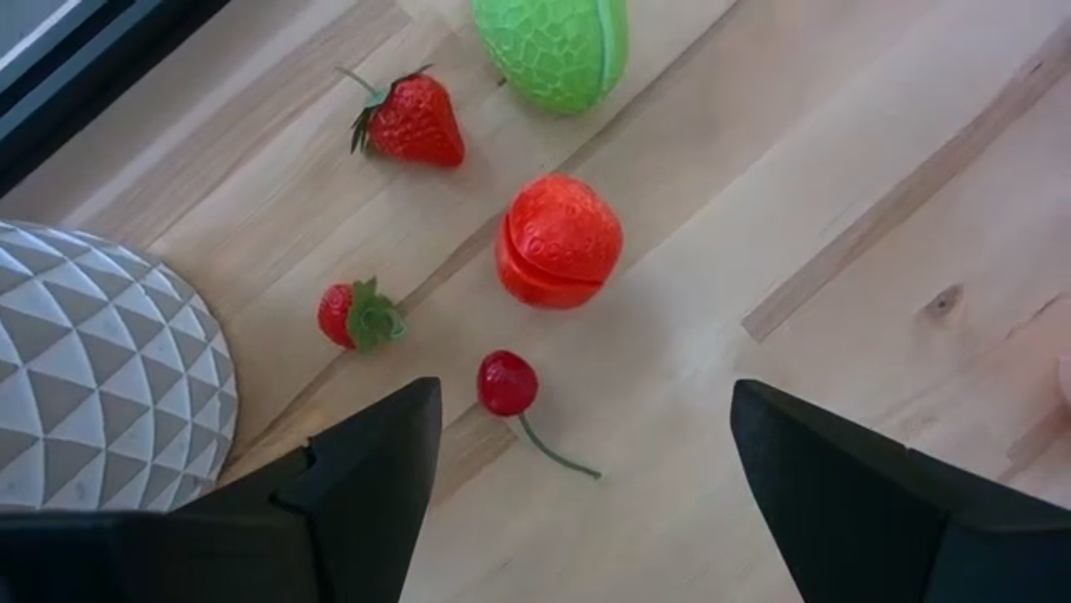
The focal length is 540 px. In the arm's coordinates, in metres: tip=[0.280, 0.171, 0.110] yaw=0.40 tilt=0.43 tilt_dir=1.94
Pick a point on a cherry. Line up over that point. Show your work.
Cherry: pixel (507, 384)
Where the gripper would land: (564, 376)
Gap right in the picture ≈ -0.021 m
Gap up in the picture ≈ -0.001 m
Picture right, in the arm's axes = (cos(yaw), sin(yaw)) = (cos(0.40), sin(0.40)) = (0.921, 0.389)
Picture up, in the arm's axes = (-sin(yaw), cos(yaw)) = (-0.389, 0.921)
Move = gap right × picture right + gap up × picture up = -0.021 × (0.921, 0.389) + (-0.001) × (-0.389, 0.921) = (-0.019, -0.009) m
Goal = tip + move = (0.280, 0.171) + (-0.019, -0.009) = (0.261, 0.162) m
Distance to move = √((-0.019)² + (-0.009)²) = 0.021 m
Lined up before moving (within 0.02 m)? 0.021 ≥ 0.02, so no
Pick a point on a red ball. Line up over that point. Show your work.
Red ball: pixel (561, 243)
Where the gripper would land: (564, 376)
Gap right in the picture ≈ -0.003 m
Gap up in the picture ≈ 0.045 m
Picture right, in the arm's axes = (cos(yaw), sin(yaw)) = (cos(0.40), sin(0.40)) = (0.921, 0.389)
Picture up, in the arm's axes = (-sin(yaw), cos(yaw)) = (-0.389, 0.921)
Move = gap right × picture right + gap up × picture up = -0.003 × (0.921, 0.389) + 0.045 × (-0.389, 0.921) = (-0.020, 0.040) m
Goal = tip + move = (0.280, 0.171) + (-0.020, 0.040) = (0.260, 0.211) m
Distance to move = √((-0.020)² + 0.040²) = 0.045 m
Lined up before moving (within 0.02 m)? 0.045 ≥ 0.02, so no
